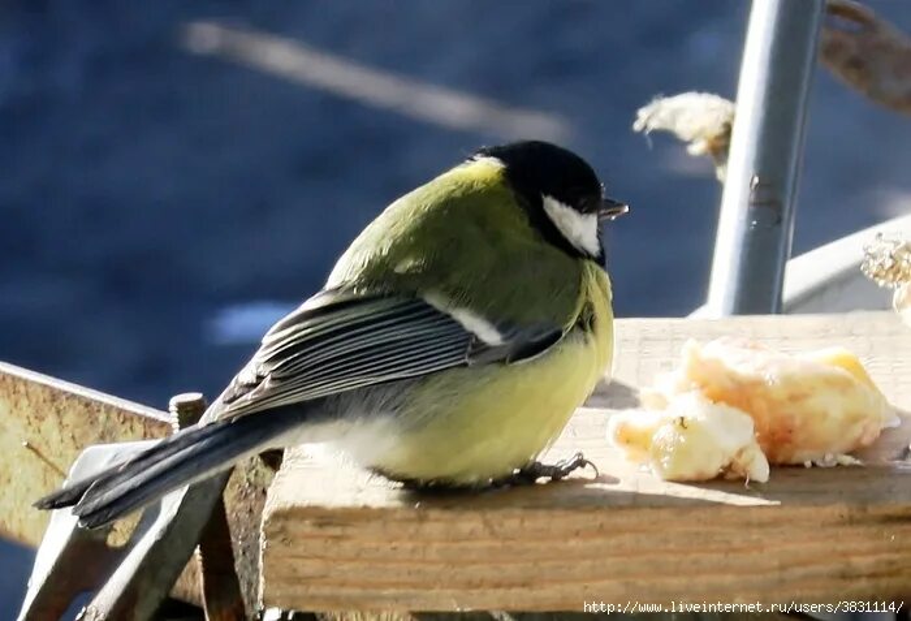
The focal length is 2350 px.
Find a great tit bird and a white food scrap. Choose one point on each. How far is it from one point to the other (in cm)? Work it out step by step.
Great tit bird: pixel (417, 340), depth ≈ 49.6 cm
White food scrap: pixel (751, 412), depth ≈ 48.3 cm
Offset across the image ≈ 7.1 cm
Depth offset = 49.6 - 48.3 = 1.3 cm
Distance = √(offset across the image² + depth offset²) = √(7.1² + 1.3²) = 7.2 cm
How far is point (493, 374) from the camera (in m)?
0.498
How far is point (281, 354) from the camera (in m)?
0.483
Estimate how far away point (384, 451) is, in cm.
48.2
